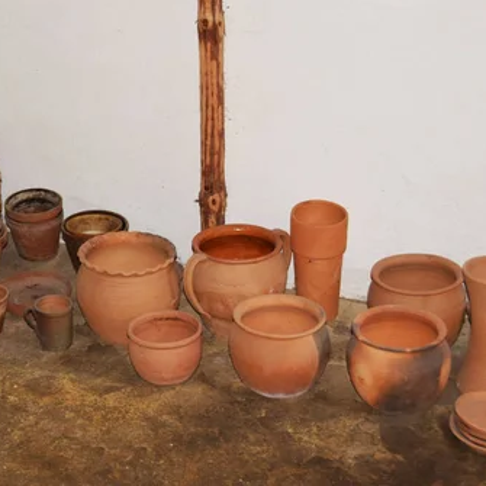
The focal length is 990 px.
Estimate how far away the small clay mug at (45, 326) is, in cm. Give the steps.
Edge pixels: (49, 294), (48, 351)
Real span: about 26.1 cm
Span in pixels = sqrt((49 - 48)^2 + (351 - 294)^2) = 57 px
Distance = focal length * real span / span in pixels = 990 * 26.1 / 57 = 453.3 cm
